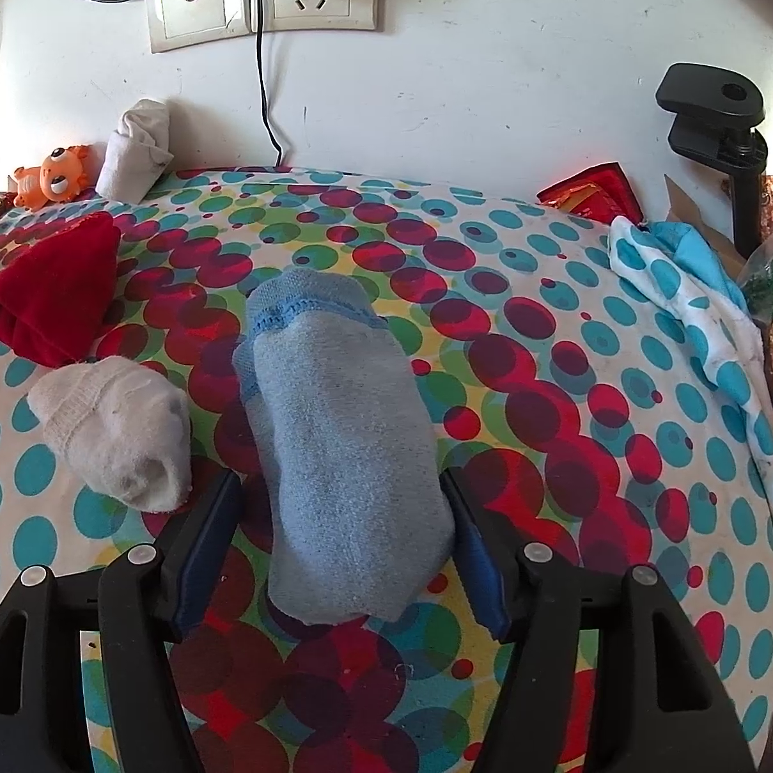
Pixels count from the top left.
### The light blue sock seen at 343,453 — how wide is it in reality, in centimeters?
4.8 cm

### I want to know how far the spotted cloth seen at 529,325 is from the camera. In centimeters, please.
17.2 cm

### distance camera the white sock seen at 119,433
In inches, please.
3.9 in

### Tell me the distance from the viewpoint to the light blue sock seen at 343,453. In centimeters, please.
8.9 cm

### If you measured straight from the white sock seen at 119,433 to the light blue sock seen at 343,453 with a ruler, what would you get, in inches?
2.5 in

